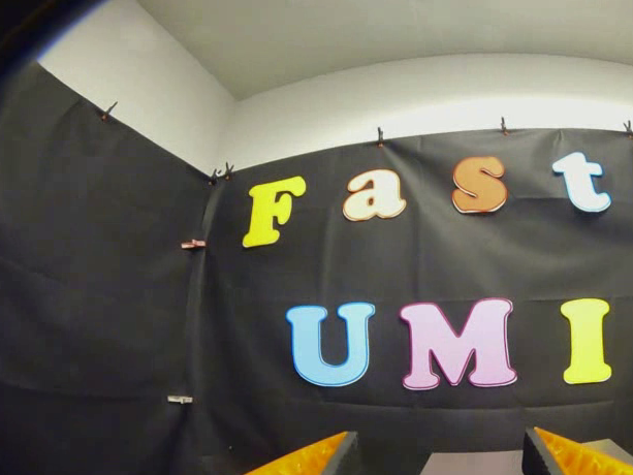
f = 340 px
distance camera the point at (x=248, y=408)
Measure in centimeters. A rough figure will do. It's 113 centimeters away.
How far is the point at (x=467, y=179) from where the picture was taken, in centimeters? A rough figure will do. 108 centimeters.
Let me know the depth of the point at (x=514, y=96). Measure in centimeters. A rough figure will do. About 140 centimeters from the camera.
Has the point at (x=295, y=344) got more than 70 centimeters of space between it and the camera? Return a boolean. true
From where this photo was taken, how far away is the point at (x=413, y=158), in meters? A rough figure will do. I'd estimate 1.22 meters.
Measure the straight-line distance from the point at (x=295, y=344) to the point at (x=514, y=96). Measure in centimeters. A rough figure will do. Estimated: 167 centimeters.
